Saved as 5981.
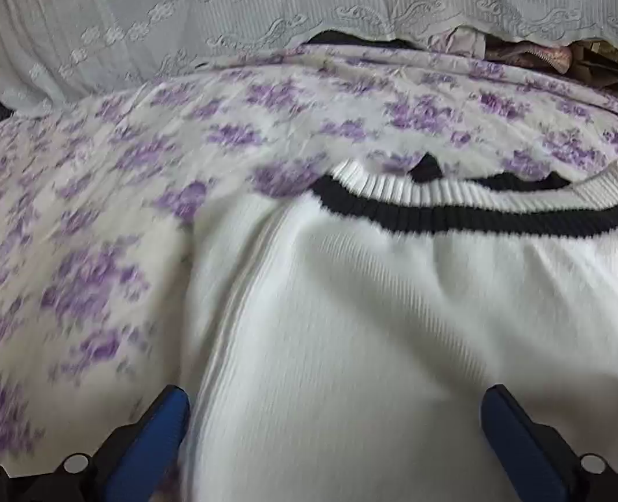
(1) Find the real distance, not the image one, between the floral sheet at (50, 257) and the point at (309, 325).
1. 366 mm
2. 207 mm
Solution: 2
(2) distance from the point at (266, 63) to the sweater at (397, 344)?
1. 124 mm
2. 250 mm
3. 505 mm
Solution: 3
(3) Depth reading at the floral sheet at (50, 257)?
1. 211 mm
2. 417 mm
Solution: 1
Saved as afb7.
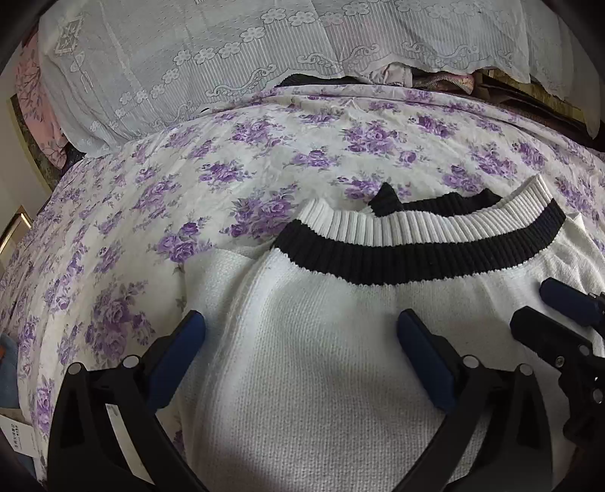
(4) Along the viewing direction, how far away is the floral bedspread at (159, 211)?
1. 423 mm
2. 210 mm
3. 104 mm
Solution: 2
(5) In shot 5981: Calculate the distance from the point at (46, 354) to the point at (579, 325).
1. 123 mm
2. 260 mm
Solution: 2
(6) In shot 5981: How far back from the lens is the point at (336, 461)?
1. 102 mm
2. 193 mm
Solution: 1
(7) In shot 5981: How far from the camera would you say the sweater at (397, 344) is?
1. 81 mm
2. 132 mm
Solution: 2
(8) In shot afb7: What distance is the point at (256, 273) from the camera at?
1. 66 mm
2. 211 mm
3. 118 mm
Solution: 3
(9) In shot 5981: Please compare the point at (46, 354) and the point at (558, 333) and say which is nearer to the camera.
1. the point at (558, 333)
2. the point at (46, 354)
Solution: 1
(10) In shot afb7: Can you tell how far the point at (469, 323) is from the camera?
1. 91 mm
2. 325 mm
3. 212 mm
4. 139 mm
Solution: 1
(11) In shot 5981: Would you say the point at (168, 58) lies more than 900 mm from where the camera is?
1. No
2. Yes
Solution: 1
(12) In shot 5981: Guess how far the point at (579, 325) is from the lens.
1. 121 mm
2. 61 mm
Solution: 1
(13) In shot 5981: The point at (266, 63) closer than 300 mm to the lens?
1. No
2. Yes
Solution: 1
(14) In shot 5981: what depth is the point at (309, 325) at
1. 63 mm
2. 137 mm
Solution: 2
